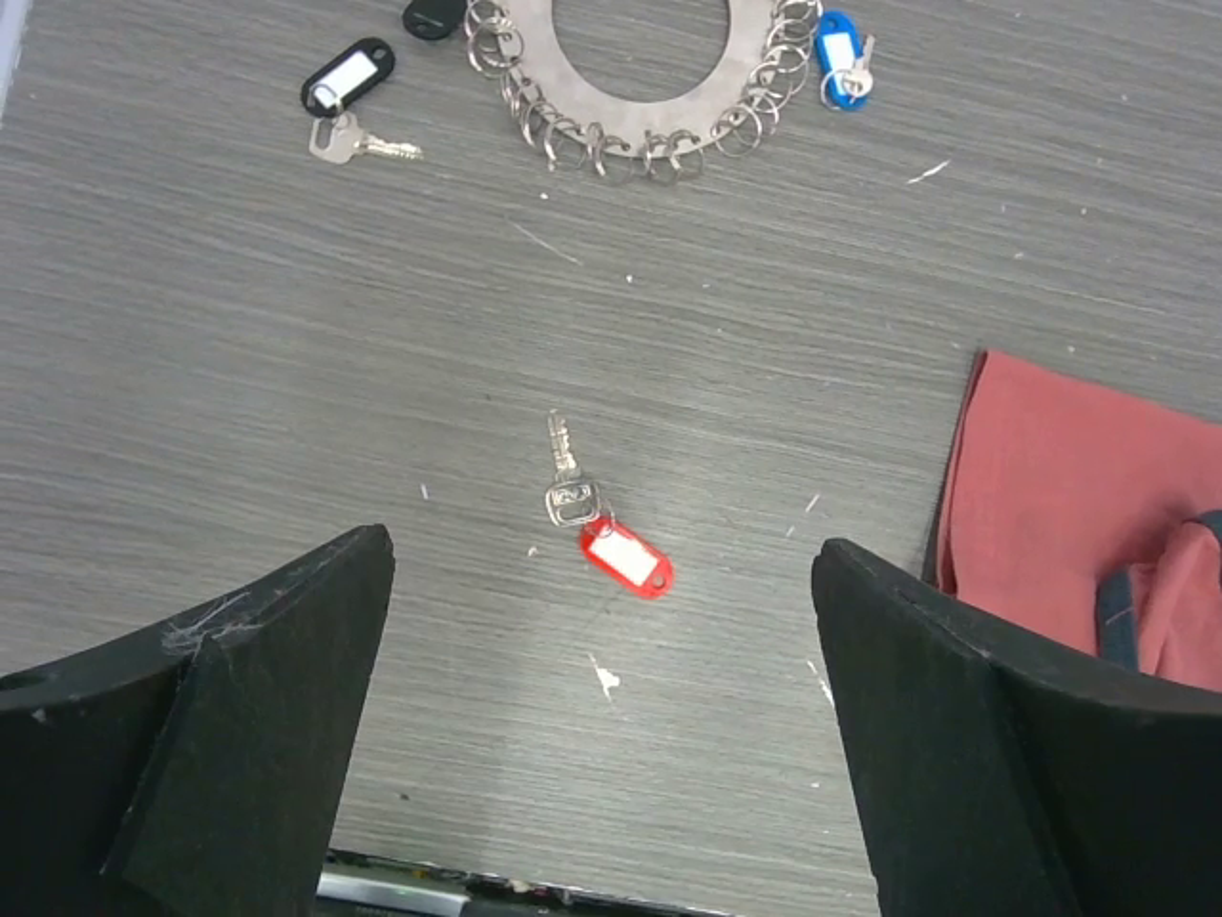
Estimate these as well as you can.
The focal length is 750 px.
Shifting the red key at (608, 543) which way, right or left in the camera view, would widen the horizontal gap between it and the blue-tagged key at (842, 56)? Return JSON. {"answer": "left"}
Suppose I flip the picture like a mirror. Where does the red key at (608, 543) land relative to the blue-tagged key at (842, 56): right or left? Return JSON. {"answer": "right"}
